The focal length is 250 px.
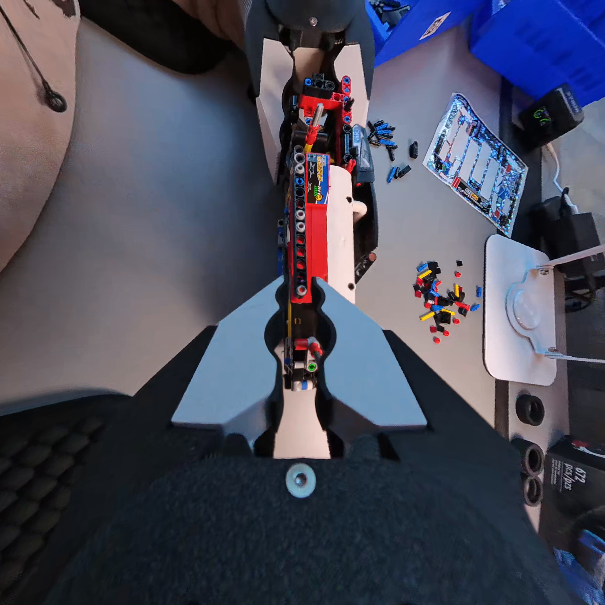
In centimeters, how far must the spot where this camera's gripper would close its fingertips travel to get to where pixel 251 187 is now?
18.1

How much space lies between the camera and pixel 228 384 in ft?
0.240

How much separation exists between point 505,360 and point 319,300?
404 mm

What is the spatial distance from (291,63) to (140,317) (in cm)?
24.7

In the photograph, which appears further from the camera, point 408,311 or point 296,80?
point 408,311

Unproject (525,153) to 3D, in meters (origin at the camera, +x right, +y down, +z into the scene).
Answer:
(0.412, -0.275, 0.469)

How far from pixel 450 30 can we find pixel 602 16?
14.08 inches

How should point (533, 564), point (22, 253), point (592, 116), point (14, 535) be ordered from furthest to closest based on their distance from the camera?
point (592, 116) → point (22, 253) → point (14, 535) → point (533, 564)

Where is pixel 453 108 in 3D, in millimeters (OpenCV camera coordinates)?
(243, -312, 408)

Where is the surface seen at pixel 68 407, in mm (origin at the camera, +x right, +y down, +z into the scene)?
(-179, 81, 195)

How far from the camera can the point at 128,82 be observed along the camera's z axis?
250 millimetres

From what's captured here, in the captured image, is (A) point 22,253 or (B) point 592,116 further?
(B) point 592,116

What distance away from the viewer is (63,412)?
0.628 ft

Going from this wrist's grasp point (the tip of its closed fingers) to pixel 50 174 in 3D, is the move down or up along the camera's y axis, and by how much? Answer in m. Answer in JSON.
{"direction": "up", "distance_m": 0.097}

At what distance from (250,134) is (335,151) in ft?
0.455

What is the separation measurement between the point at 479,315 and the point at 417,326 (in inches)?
4.70

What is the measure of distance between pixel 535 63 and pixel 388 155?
36.1 centimetres

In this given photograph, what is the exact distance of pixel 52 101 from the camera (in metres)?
0.214

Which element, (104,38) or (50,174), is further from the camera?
(104,38)

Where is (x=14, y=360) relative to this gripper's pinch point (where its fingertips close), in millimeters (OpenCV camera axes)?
(-224, 60, 45)

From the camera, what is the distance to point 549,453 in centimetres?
38.7

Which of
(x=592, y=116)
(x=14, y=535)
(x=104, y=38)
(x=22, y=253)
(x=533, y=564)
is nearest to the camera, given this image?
(x=533, y=564)

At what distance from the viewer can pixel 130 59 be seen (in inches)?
9.95

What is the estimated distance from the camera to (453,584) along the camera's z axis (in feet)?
0.125

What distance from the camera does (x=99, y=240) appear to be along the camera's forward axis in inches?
8.91

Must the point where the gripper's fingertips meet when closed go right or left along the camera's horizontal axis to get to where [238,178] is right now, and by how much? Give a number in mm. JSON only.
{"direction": "left", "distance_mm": 70}

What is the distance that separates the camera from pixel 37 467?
179mm
